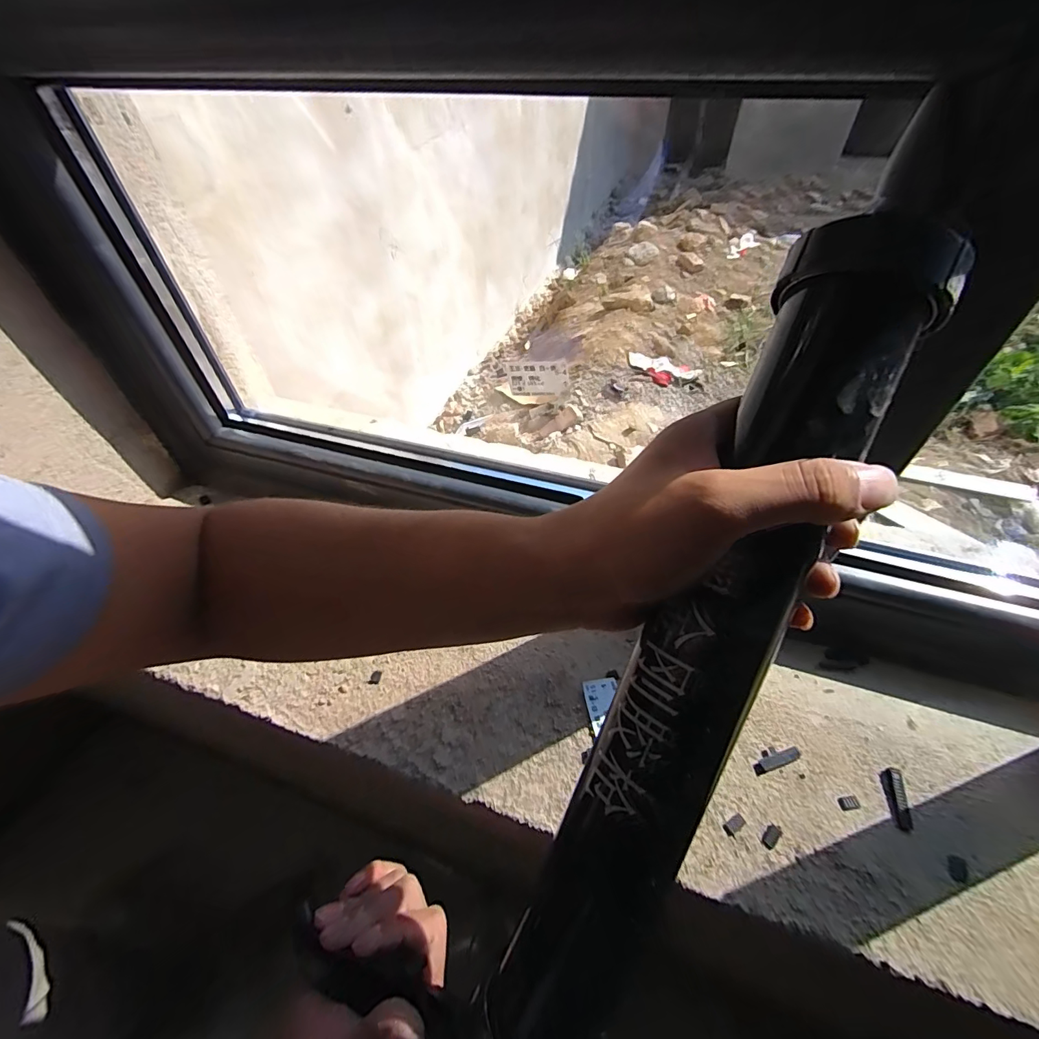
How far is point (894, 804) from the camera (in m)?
0.316
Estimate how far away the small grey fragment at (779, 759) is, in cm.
34.0
